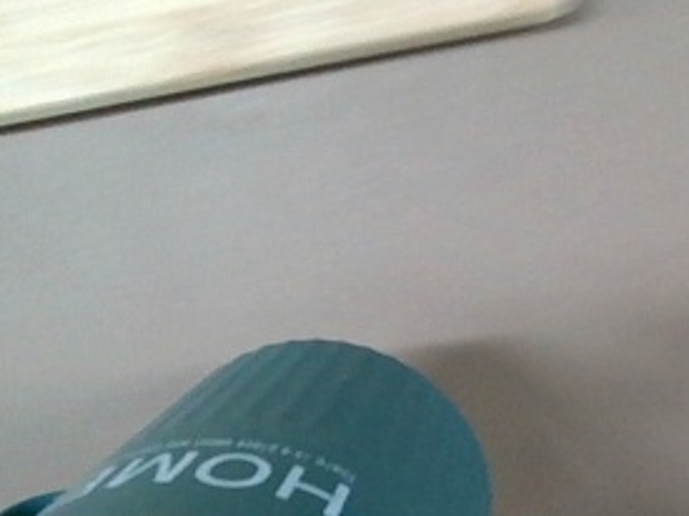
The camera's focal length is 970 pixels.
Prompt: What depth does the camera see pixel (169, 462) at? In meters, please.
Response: roughly 0.147 m

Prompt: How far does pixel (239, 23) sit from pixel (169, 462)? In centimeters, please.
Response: roughly 16.3 cm

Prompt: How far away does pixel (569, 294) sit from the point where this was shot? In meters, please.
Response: roughly 0.272 m

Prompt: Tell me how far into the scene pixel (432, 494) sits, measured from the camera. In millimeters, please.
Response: roughly 162 mm

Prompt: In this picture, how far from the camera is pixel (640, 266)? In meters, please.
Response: roughly 0.267 m

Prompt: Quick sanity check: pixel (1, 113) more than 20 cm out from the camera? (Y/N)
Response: Y

